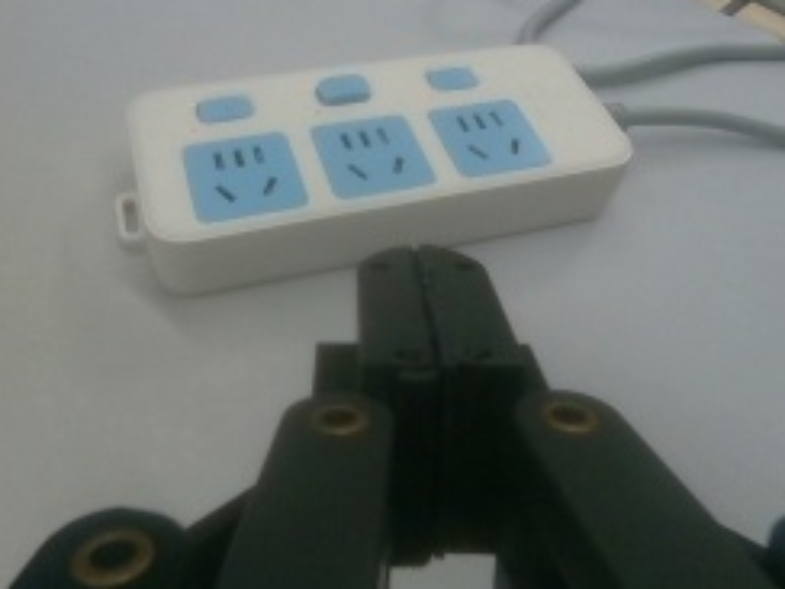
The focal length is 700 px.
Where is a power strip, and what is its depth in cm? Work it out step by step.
Location: (313, 168)
Edge pixels: (119, 199), (620, 131)
Span in pixels = sqrt((620 - 119)^2 + (199 - 131)^2) = 506 px
True span: about 17.6 cm
Distance = focal length * true span / span in pixels = 700 * 17.6 / 506 = 24.3 cm
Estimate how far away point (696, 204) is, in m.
0.27
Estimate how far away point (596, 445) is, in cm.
6.7
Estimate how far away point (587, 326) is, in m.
0.23
